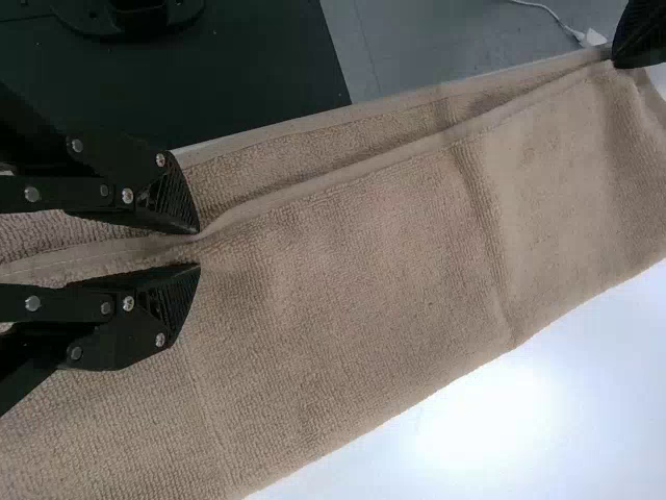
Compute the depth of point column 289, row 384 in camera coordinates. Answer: about 21.6 centimeters
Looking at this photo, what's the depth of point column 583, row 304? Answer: about 31.3 centimeters
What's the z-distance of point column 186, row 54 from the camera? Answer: about 62.8 centimeters
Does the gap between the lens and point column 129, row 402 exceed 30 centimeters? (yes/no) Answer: no
